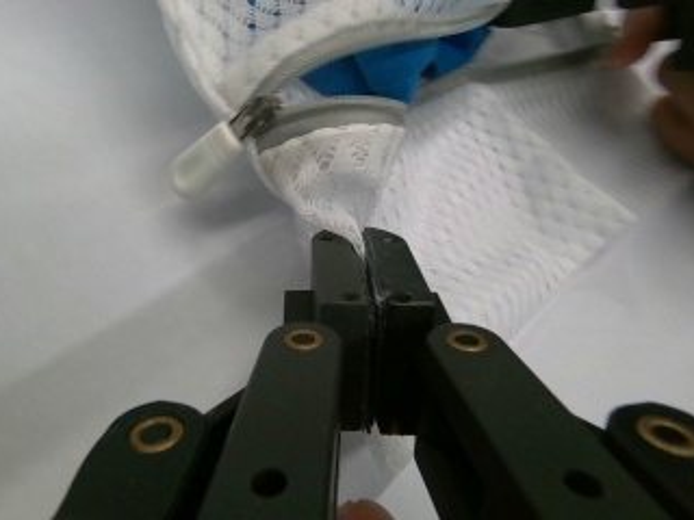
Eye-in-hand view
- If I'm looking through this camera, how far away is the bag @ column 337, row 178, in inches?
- around 4.9 inches
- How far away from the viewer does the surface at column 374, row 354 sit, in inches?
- around 3.4 inches
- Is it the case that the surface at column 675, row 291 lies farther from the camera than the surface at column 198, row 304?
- yes
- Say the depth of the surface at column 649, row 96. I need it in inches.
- around 11.0 inches
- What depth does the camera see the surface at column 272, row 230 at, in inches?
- around 6.0 inches
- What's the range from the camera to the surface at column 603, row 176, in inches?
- around 9.4 inches
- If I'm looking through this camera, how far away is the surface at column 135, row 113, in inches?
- around 6.0 inches
